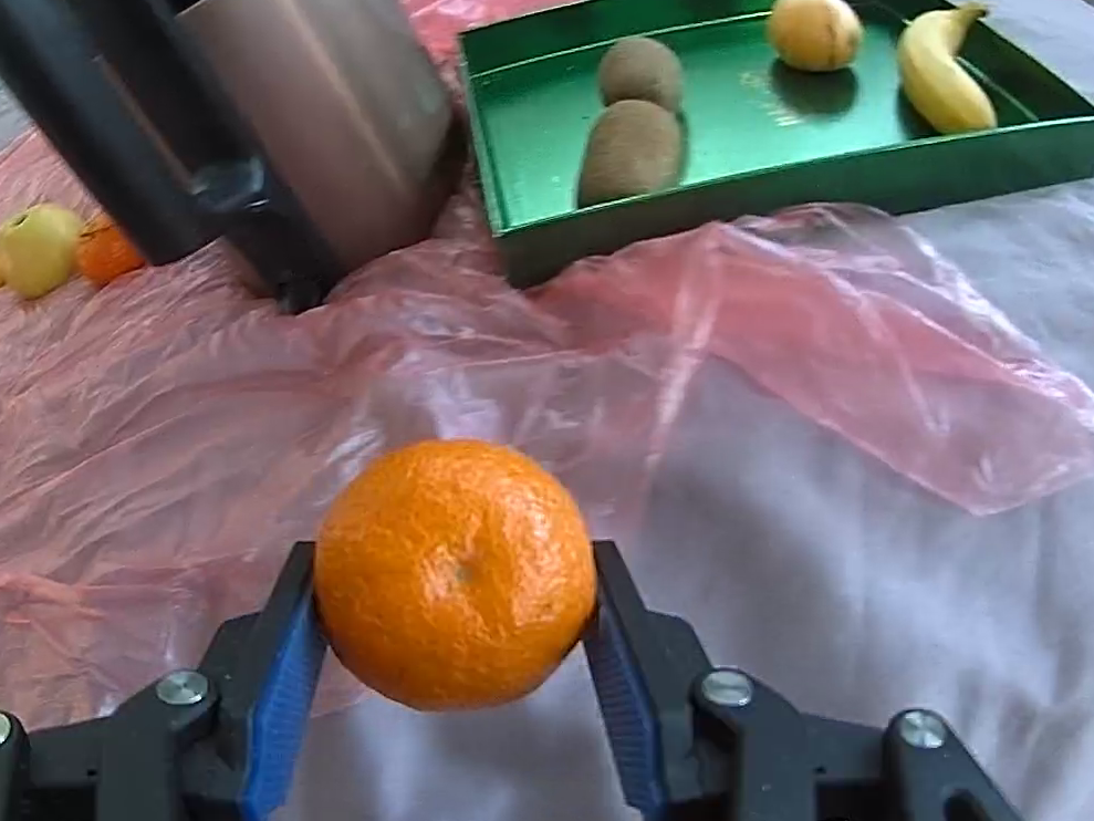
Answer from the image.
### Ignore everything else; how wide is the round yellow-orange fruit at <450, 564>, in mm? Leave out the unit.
43

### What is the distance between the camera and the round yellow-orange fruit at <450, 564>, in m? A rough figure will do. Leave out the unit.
0.09

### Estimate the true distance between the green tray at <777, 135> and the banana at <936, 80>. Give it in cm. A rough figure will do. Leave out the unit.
9

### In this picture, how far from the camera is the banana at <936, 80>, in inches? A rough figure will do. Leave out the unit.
9

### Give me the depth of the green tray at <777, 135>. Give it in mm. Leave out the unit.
270

